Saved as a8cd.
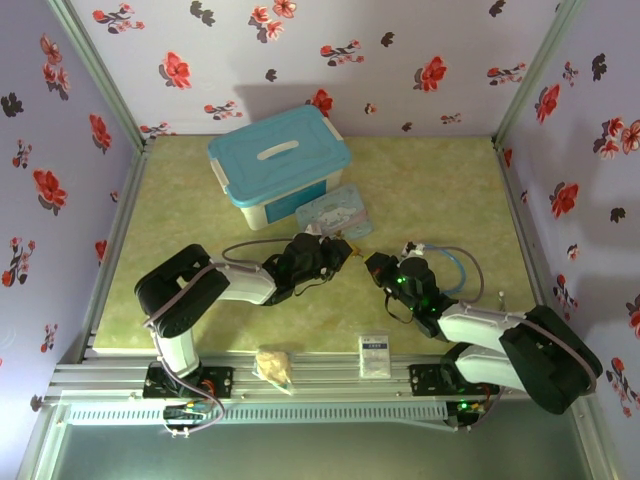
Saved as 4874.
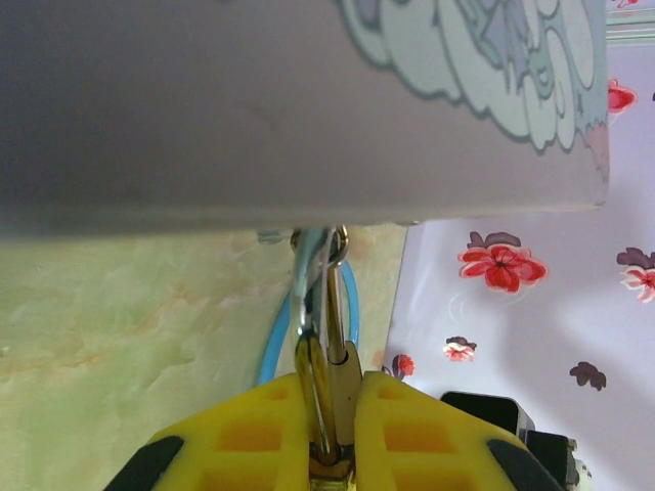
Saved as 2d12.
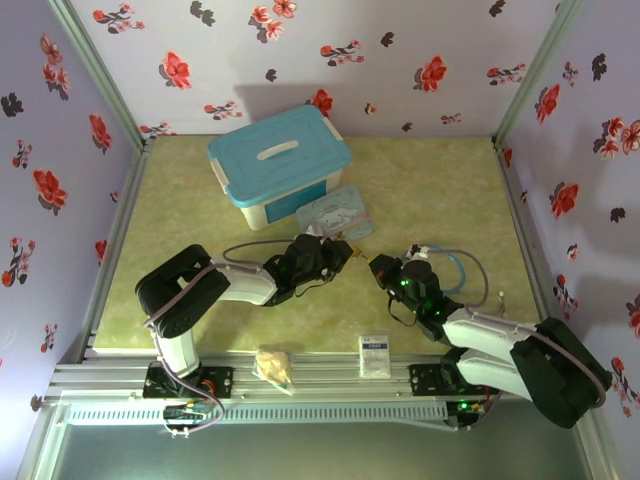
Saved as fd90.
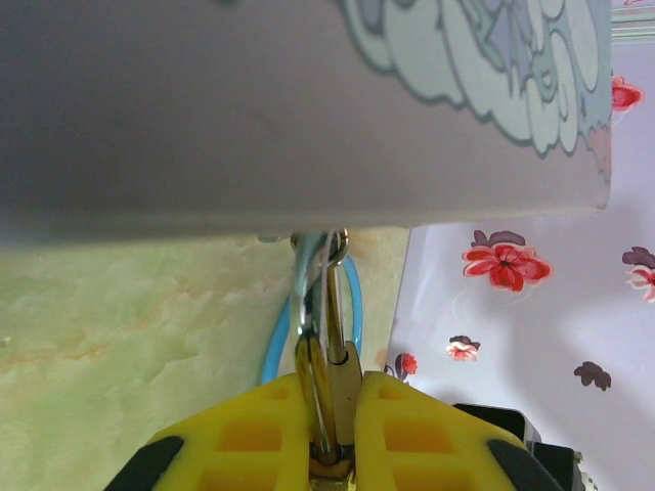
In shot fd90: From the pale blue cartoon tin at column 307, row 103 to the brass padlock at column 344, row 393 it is 58 mm.
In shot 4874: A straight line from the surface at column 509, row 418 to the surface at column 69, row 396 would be 182 mm long.
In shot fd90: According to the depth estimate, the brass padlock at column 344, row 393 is 80 mm from the camera.
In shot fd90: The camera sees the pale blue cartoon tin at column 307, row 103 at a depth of 43 mm.
